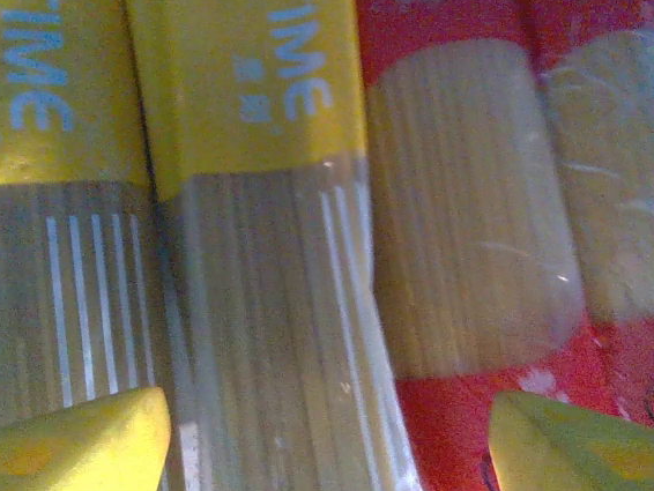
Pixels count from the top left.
How much farther than the point at (8, 227) is the point at (526, 118) from the camera? No need to be exact. Spell it out.

Forty-seven millimetres.

How much farther than the point at (463, 114) is the point at (628, 5) from the camera? No need to be exact. Spell it out.

Twenty-six millimetres.

How much farther than the point at (285, 82) is the point at (500, 10) from the camera? No need to be exact. Spell it out.

Thirty-one millimetres.

If you stretched a string from the point at (281, 238) straight to the point at (285, 82), how long would it be? No need to be exact. Spell it out.

Fifty millimetres.

At what distance from the camera does the point at (281, 238) appear? No need to be exact. Spell it out.

One hundred thirty millimetres.

Tell me the distance between the point at (8, 227) and the point at (463, 114). No need to be exact. Spell it out.

One hundred forty-five millimetres.

What is the Euclidean distance between the point at (628, 5) and the point at (500, 10)? No need to be exact. Spell it out.

Fifty-eight millimetres.

